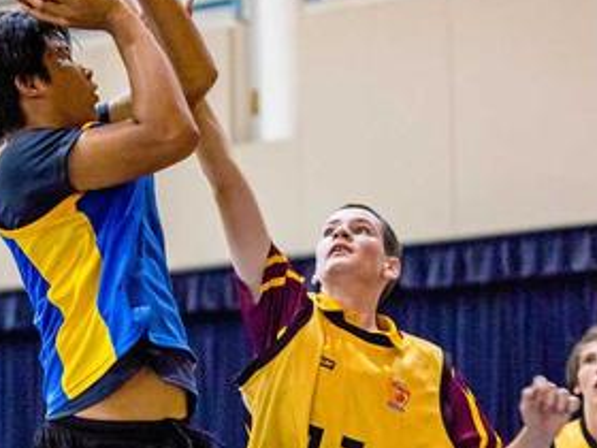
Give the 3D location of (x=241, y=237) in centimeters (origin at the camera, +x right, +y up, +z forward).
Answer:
(-15, -4, 491)

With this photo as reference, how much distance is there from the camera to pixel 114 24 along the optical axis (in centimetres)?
402

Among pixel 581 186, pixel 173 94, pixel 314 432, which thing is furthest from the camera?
pixel 581 186

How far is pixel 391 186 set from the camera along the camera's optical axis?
12438 mm

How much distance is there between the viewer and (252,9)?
1471 centimetres

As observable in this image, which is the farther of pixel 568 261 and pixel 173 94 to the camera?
pixel 568 261

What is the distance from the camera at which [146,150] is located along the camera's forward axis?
13.0ft

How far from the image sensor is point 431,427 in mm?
5021

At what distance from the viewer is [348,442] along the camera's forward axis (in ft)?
16.0

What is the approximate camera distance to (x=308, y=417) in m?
4.85

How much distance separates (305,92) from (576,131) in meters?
1.98

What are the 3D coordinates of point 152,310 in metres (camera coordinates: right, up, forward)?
(-0.33, -0.20, 4.16)

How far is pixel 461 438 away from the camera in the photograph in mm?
5038

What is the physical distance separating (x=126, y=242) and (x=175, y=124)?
37cm

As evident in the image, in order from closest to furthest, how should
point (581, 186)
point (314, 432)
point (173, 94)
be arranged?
point (173, 94) < point (314, 432) < point (581, 186)

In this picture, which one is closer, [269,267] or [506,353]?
[269,267]

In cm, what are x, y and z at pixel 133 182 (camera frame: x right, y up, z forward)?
(-39, 10, 428)

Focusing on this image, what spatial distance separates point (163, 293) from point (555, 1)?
8235 millimetres

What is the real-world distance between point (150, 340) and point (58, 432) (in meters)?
0.30

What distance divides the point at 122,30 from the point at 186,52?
1.23 feet

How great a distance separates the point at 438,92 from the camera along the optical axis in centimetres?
1237

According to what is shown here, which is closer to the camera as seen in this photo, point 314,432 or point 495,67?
point 314,432

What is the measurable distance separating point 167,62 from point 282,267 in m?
1.14
